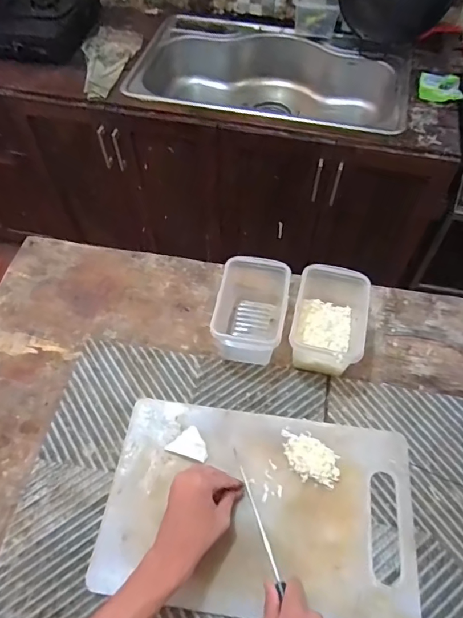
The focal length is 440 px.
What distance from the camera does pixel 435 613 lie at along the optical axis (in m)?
0.515

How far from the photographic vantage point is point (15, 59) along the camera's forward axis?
4.919 feet

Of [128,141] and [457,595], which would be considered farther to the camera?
[128,141]

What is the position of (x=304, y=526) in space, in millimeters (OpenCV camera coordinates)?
(94, 279, 564)

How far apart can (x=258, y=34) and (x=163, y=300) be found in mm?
1172

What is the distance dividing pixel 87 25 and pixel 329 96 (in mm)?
864

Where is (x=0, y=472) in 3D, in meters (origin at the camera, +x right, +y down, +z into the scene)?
(-0.329, 0.232, 0.624)

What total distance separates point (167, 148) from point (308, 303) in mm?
898

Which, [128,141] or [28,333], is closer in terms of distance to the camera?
[28,333]

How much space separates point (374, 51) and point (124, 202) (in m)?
0.981

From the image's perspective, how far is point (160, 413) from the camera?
643mm

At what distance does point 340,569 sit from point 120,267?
23.38 inches

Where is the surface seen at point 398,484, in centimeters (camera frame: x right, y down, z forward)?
(22.6, 23.6, 59.4)

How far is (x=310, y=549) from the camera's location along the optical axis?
547 mm

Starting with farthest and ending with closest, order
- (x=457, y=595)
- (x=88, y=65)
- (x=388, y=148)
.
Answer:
1. (x=88, y=65)
2. (x=388, y=148)
3. (x=457, y=595)

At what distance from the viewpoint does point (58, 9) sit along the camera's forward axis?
55.23 inches

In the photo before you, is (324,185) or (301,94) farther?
(301,94)

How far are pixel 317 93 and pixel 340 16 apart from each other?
0.765 feet

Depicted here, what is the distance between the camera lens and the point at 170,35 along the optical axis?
1471 mm

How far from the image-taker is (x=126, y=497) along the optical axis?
58.8 centimetres

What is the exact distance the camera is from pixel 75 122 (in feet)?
4.613

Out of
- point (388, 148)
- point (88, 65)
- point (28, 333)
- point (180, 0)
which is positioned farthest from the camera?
point (180, 0)

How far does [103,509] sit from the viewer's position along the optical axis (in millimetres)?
582
